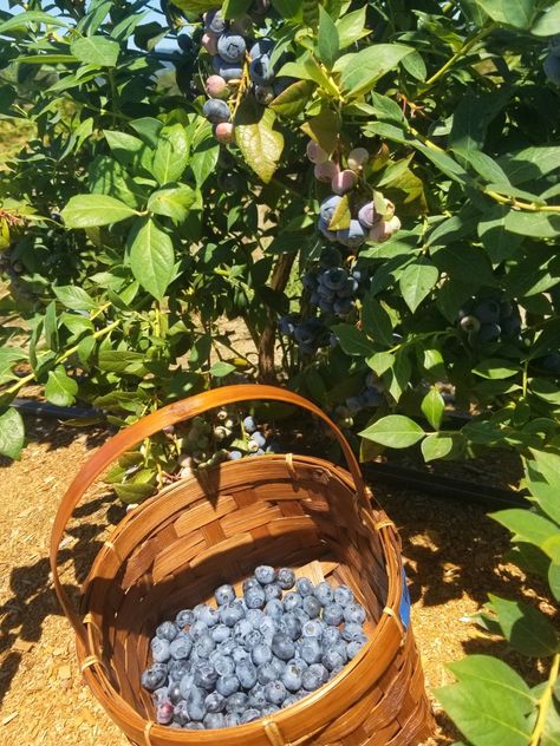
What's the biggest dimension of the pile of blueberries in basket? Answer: around 6.7 in
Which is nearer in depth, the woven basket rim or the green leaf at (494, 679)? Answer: the green leaf
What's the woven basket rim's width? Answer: around 7.6 in
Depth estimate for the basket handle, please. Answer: around 23.6 in
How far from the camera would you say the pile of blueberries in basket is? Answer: around 29.4 in
